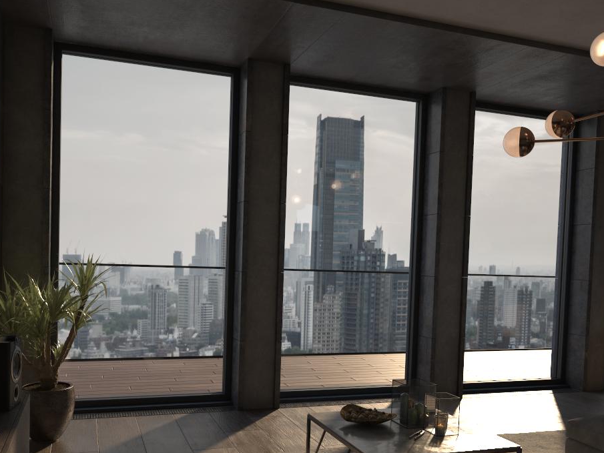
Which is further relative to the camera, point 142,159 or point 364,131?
point 364,131

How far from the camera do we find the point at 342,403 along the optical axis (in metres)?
5.32

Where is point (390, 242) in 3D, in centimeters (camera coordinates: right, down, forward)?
(87, 16, 587)

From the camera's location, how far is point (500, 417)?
16.5 feet

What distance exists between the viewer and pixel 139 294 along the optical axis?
197 inches

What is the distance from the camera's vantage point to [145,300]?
198 inches

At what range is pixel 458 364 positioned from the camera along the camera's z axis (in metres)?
5.77

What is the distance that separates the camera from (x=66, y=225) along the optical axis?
15.9 feet

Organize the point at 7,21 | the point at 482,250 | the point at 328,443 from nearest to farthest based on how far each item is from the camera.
the point at 328,443 < the point at 7,21 < the point at 482,250

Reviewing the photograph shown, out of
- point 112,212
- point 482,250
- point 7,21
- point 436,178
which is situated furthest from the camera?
point 482,250

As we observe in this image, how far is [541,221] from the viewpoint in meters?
6.52

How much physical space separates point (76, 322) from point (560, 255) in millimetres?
5147

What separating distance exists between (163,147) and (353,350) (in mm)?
2594

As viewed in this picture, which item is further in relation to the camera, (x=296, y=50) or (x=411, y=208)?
(x=411, y=208)

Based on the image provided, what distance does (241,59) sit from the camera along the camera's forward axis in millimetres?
5178

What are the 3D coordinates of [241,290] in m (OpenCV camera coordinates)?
(-0.52, 0.55, 5.02)

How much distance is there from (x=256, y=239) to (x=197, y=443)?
71.7 inches

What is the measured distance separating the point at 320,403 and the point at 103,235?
243cm

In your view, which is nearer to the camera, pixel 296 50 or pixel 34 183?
pixel 34 183

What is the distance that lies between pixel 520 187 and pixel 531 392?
218 cm

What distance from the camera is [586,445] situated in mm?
3654

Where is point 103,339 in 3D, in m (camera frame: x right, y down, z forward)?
(-1.68, 0.95, 4.89)

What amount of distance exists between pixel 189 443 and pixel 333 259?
2.31 m
